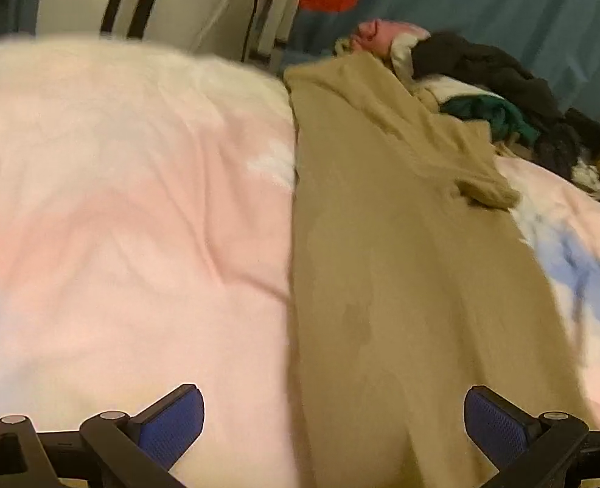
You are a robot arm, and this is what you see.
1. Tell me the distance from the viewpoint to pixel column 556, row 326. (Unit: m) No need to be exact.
0.30 metres, roughly.
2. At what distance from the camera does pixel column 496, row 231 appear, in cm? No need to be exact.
It's about 39 centimetres away.
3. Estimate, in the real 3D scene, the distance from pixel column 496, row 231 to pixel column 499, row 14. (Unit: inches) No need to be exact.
52 inches or so.
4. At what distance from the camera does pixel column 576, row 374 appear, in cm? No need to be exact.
27 centimetres.
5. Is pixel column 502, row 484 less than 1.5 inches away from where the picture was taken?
No.
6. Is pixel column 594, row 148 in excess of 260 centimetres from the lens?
No.
